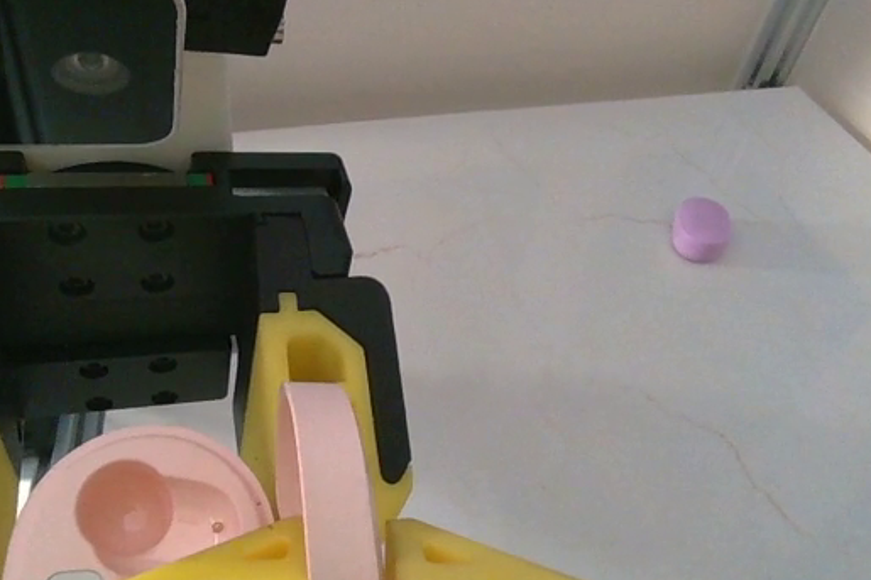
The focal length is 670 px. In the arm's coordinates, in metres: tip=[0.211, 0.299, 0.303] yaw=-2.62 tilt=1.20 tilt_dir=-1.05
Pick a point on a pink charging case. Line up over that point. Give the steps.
Pink charging case: pixel (139, 497)
Spot straight below the gripper: (358, 548)
Offset right in the image ≈ -0.034 m
Offset up in the image ≈ 0.011 m
Image right, in the arm's axes = (cos(yaw), sin(yaw)) = (cos(-2.62), sin(-2.62)) = (-0.867, -0.498)
Image up, in the arm's axes = (-sin(yaw), cos(yaw)) = (0.498, -0.867)
Move = offset right * image right + offset up * image up = -0.034 * (-0.867, -0.498) + 0.011 * (0.498, -0.867) = (0.035, 0.007) m
New position = tip + move = (0.211, 0.299) + (0.035, 0.007) = (0.246, 0.306) m
Distance to move = sqrt(0.035^2 + 0.007^2) = 0.036 m
Lined up to begin with (within 0.02 m)? 0.036 >= 0.02, so no
